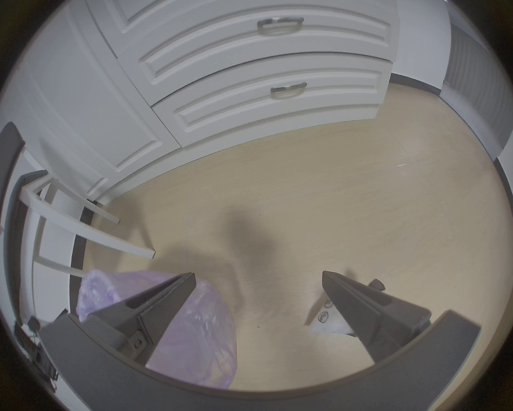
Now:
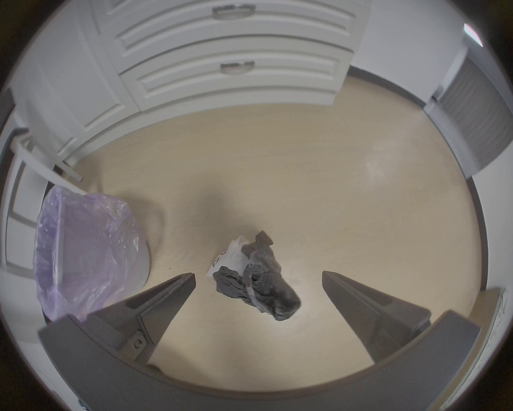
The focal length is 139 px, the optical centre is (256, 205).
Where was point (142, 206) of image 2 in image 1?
[208, 257]
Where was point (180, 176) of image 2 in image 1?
[250, 220]
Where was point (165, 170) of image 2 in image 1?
[229, 213]
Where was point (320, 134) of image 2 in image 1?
[379, 154]
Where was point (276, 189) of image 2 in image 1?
[361, 224]
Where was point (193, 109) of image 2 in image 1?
[240, 140]
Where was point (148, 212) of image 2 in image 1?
[218, 265]
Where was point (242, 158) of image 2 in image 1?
[317, 193]
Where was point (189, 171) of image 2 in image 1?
[260, 213]
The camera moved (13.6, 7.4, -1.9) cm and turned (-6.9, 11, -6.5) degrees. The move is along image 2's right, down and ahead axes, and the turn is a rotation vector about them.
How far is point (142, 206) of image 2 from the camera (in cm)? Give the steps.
In image 1: (208, 257)
Lens distortion: too large to triangulate
Estimated depth ≈ 33.7 cm
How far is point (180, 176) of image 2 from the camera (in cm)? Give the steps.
In image 1: (250, 220)
Lens distortion: too large to triangulate
Estimated depth ≈ 36.6 cm
